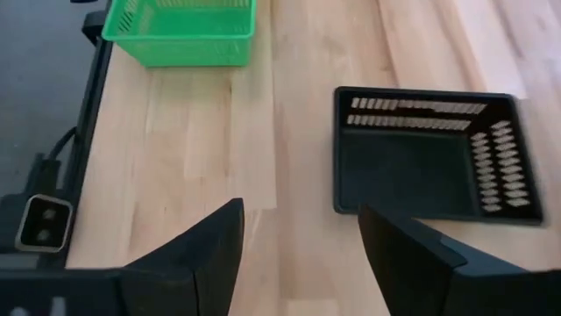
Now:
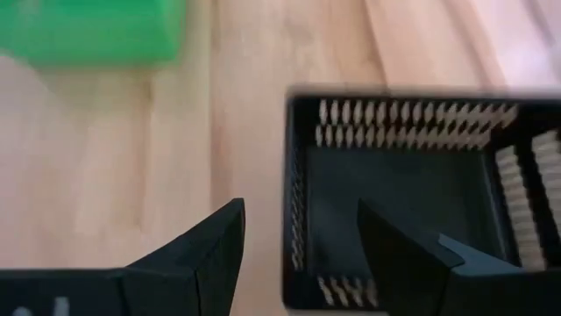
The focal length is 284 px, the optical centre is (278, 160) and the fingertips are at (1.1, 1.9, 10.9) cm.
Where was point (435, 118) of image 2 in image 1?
[430, 109]
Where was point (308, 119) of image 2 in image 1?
[345, 107]
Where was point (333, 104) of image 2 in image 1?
[362, 97]
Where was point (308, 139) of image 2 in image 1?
[344, 121]
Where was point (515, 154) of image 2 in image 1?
[485, 136]
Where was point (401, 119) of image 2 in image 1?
[407, 110]
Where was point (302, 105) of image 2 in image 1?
[343, 97]
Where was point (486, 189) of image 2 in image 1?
[465, 161]
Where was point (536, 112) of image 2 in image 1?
[497, 107]
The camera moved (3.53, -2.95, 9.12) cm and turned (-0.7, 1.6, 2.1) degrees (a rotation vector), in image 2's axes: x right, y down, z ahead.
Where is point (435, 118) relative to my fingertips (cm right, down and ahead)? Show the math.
Same point in image 1: (430, 109)
Lens distortion: small
Without the rotation = (430, 109) rotated by (0.7, -1.6, -2.1) degrees = (418, 101)
Disparity in x = 418 - 435 = -17 px
Pixels from centre = 418 - 278 = 140 px
Depth = (focal length · move right - pixels from centre · move ahead) / disparity = (284 · 3.53 - 140 · 9.12) / (-17) = (1002.52 - 1276.8) / (-17) = -274.28 / (-17) = 16.1 cm
Right of the camera = (x - centre x) · depth / focal length = (435 - 278) · 16.1 / 284 = 8.9 cm
Down from the camera = (y - centre y) · depth / focal length = (118 - 160) · 16.1 / 284 = -2.4 cm
From the fingertips = (right, down, depth) - fingertips = (8.9, -2.4, 16.1) - (1.1, 1.9, 10.9) = (7.8, -4.3, 5.2) cm
Is that point where the fingertips would close? no
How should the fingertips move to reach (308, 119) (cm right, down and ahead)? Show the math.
Same point in image 1: (345, 107)
Lens distortion: small
Without the rotation = (345, 107) rotated by (0.7, -1.6, -2.1) degrees = (335, 101)
Disparity in x = 335 - 308 = 27 px
Pixels from centre = 335 - 278 = 57 px
Depth = (focal length · move right - pixels from centre · move ahead) / disparity = (284 · 3.53 - 57 · 9.12) / 27 = (1002.52 - 519.84) / 27 = 482.68 / 27 = 17.9 cm
Right of the camera = (x - centre x) · depth / focal length = (308 - 278) · 17.9 / 284 = 1.9 cm
Down from the camera = (y - centre y) · depth / focal length = (119 - 160) · 17.9 / 284 = -2.6 cm
From the fingertips = (right, down, depth) - fingertips = (1.9, -2.6, 17.9) - (1.1, 1.9, 10.9) = (0.8, -4.5, 7.0) cm
Is that point where the fingertips would close? no
